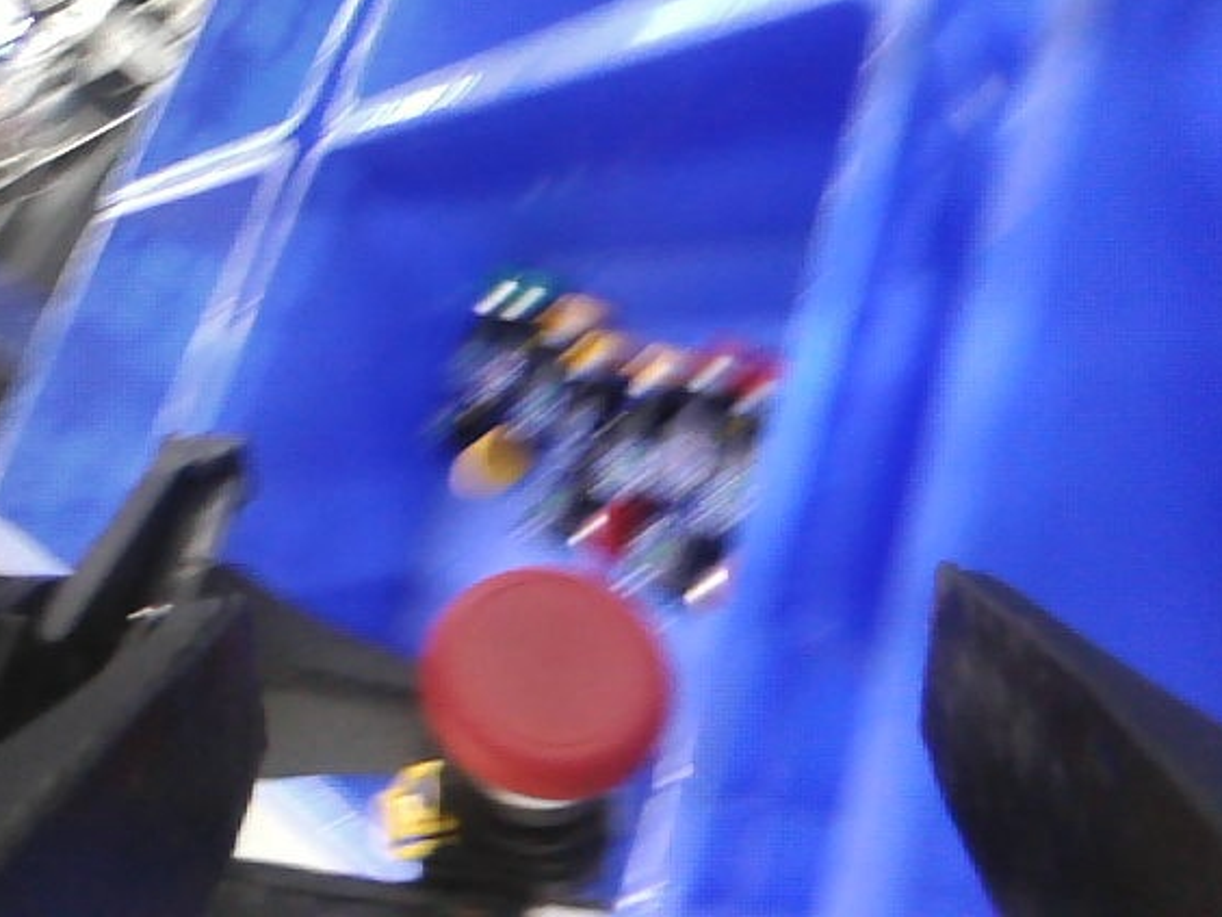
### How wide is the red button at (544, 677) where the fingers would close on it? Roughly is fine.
approximately 4 centimeters

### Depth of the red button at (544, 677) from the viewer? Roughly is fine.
approximately 15 centimeters

